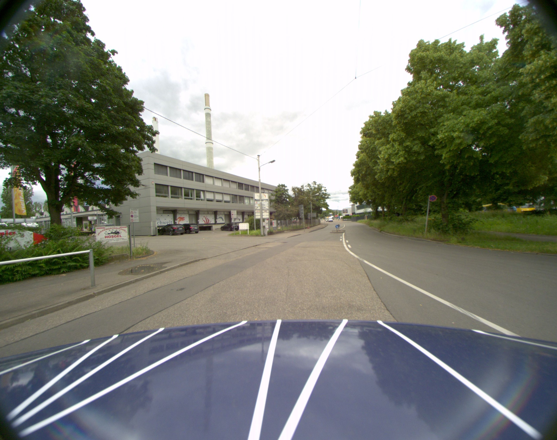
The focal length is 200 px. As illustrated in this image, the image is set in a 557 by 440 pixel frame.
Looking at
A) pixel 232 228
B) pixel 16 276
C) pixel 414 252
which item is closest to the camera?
pixel 16 276

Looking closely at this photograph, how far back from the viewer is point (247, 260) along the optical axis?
29.3 ft

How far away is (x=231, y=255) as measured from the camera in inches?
426

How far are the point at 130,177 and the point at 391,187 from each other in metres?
24.7

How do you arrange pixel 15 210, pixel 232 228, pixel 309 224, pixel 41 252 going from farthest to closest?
1. pixel 309 224
2. pixel 232 228
3. pixel 15 210
4. pixel 41 252

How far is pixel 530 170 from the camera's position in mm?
13382

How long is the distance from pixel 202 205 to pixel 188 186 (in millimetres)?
4208

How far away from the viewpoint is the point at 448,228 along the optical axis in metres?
13.5

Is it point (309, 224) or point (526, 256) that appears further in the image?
point (309, 224)

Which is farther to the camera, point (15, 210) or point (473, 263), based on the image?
point (15, 210)

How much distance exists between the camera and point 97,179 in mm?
10760

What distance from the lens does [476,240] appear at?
1196 centimetres

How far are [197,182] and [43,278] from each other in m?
32.0

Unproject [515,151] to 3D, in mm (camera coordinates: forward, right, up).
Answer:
(9450, 11417, 3430)

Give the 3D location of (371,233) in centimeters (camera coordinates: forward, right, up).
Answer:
(2321, 1090, -132)

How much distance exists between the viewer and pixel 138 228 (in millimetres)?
30310

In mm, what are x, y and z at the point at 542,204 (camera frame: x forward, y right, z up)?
(18261, 24583, 1686)

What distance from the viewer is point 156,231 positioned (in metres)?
29.0

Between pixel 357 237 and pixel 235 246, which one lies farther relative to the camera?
pixel 357 237

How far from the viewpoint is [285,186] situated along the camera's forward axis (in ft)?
119

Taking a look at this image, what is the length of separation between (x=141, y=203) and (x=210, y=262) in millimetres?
27479

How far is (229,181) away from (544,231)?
43.9 metres

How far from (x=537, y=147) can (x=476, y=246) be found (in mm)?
4806
